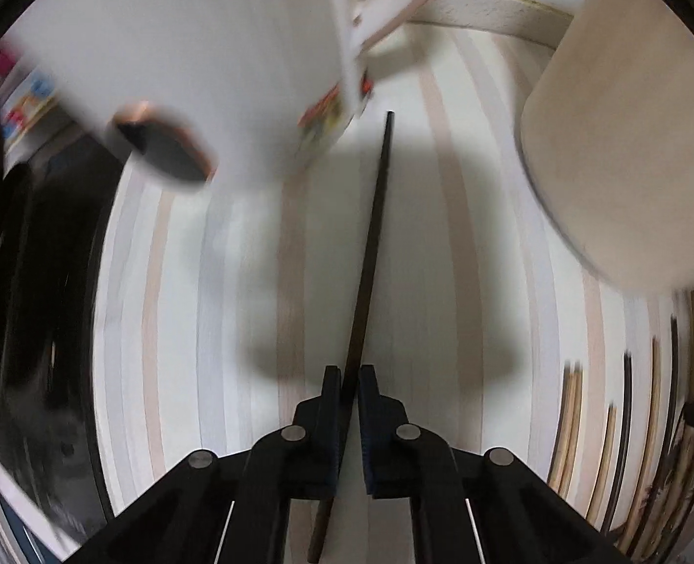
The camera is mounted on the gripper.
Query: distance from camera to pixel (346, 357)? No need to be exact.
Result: Roughly 0.13 meters
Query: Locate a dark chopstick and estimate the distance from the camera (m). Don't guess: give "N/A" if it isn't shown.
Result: (371, 267), 0.14 meters
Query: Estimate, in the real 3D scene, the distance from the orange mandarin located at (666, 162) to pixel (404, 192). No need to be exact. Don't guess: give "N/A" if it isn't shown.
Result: N/A
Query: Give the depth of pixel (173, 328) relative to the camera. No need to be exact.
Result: Roughly 0.14 meters
